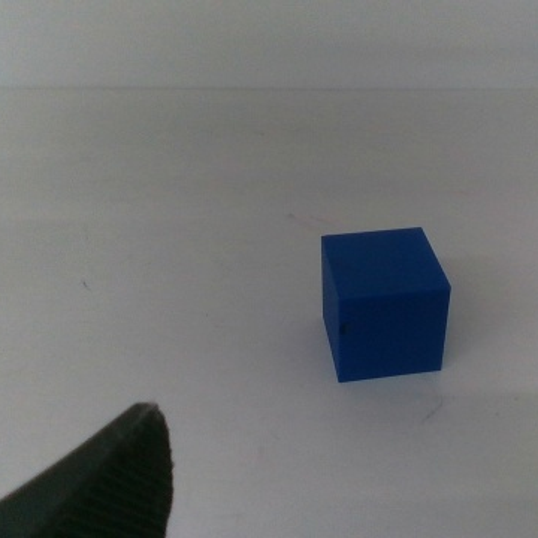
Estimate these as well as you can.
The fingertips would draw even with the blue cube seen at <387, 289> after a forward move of 16.8 centimeters.
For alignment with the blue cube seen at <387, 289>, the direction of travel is right.
